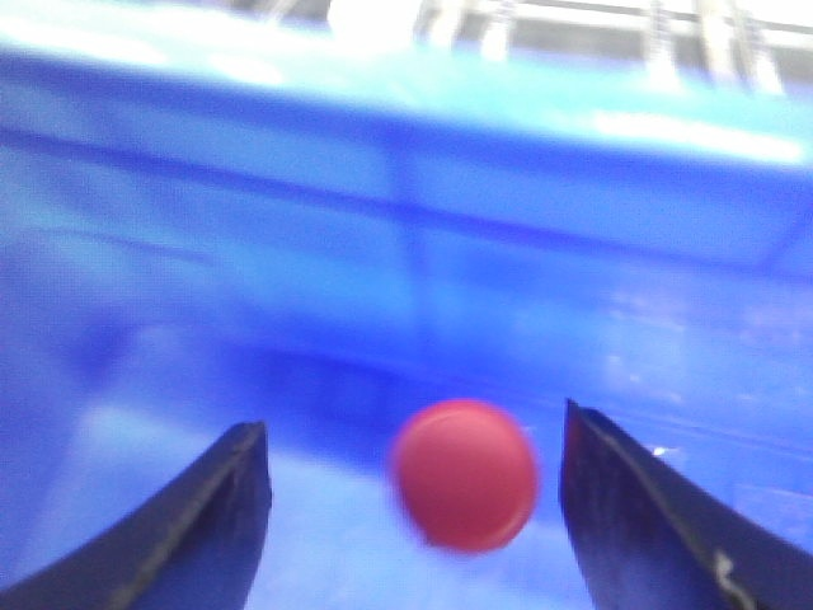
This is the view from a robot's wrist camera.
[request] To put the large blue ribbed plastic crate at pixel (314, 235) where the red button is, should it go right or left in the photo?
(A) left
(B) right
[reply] B
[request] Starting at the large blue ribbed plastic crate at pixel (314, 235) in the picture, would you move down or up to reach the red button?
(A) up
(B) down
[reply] B
